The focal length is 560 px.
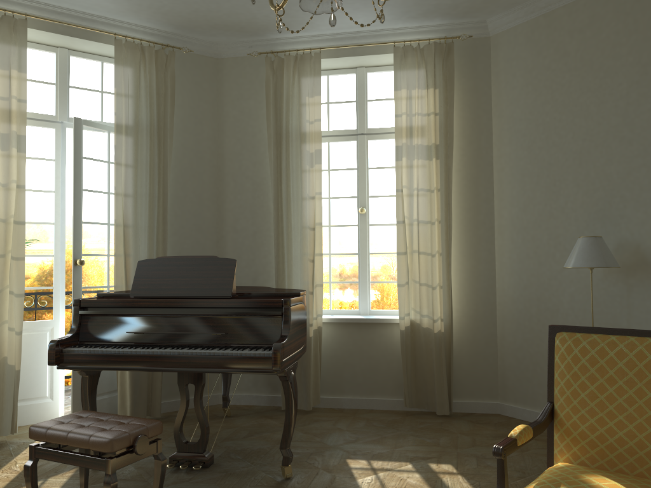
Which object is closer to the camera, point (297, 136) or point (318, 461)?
point (318, 461)

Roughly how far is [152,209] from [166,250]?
1.29ft

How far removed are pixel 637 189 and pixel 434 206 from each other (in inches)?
64.1

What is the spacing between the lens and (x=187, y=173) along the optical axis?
552 cm

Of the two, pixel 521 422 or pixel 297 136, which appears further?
pixel 297 136

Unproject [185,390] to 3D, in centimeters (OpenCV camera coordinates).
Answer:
(-96, 101, 389)

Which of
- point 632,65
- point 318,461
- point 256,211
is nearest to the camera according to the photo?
point 318,461

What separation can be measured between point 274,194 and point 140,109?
1.43 meters

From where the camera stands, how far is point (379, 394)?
5.34m

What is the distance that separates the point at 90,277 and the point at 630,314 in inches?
176

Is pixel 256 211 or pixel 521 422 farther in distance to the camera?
pixel 256 211

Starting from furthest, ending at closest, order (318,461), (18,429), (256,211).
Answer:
(256,211) → (18,429) → (318,461)

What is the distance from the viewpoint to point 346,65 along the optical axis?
5.75m

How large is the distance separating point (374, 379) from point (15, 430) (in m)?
3.05

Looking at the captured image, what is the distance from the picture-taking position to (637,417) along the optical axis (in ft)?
7.10

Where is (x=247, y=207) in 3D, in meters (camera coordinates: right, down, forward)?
(-0.78, -0.37, 5.64)

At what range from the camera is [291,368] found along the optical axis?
363cm

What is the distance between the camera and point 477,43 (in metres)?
5.29

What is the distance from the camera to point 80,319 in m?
3.78

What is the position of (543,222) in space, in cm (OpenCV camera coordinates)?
(185, -19, 479)

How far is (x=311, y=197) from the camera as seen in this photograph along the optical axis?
527 cm

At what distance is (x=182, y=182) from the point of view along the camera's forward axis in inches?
216

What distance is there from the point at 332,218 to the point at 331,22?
3.93 metres
